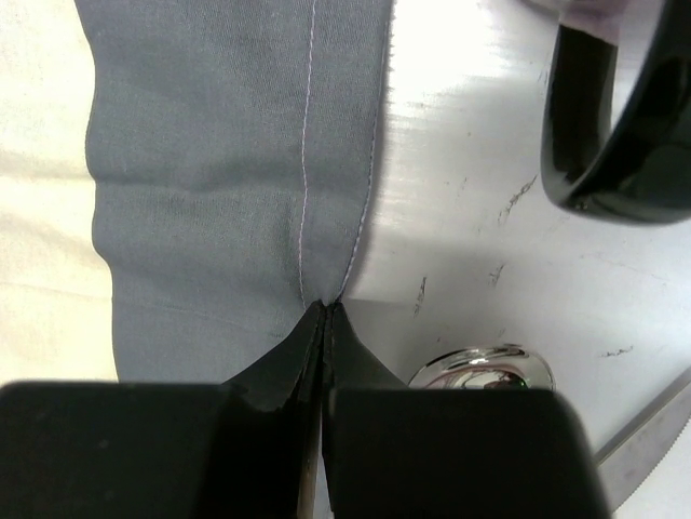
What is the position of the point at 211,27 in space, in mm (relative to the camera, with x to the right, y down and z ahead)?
(-38, -68, 119)

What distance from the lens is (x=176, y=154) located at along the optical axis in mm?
135

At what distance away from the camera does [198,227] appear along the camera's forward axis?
0.468ft

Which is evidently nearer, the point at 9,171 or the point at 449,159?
the point at 449,159

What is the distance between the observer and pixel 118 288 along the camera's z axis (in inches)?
6.38

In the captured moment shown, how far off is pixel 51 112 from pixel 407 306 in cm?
13.4

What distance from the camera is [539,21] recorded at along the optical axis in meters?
0.105

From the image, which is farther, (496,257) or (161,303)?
(161,303)

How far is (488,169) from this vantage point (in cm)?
12.0

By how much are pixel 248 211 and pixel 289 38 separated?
5.3cm

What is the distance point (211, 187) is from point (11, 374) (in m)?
0.142

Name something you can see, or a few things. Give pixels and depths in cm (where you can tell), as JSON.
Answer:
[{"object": "black cable", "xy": [611, 131]}, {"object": "spoon bowl", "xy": [483, 368], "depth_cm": 11.8}]

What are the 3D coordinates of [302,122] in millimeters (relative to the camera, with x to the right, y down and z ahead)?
(-13, -42, 125)

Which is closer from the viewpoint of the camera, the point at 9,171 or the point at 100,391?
the point at 100,391

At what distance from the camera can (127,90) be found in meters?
0.132

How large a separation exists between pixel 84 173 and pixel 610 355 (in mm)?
184

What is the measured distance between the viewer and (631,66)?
104 millimetres

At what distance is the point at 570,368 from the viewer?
0.445 ft
